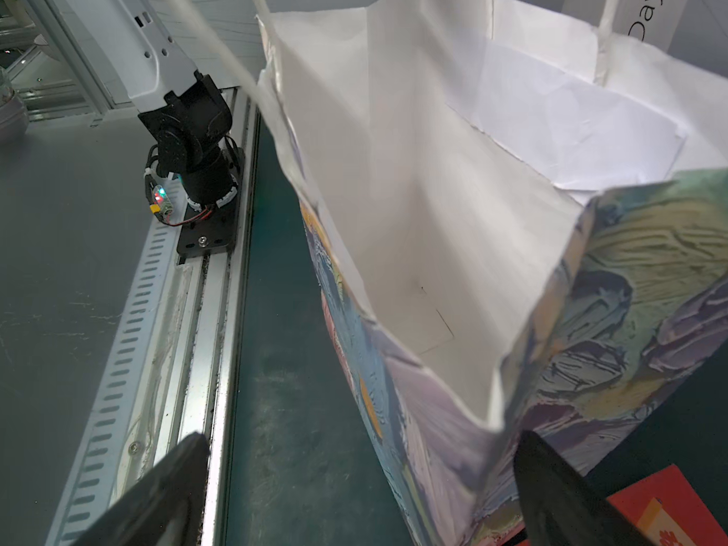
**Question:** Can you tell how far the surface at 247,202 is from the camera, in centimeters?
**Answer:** The surface at 247,202 sits about 48.6 cm away.

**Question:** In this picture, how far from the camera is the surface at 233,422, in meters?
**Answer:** 0.328 m from the camera.

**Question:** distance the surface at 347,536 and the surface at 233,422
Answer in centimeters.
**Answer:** I get 13.1 cm.

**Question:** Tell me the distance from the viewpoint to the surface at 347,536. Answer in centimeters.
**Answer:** Close to 27.4 cm.

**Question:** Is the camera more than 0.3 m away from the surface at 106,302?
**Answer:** yes

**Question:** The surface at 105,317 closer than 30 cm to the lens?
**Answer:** no

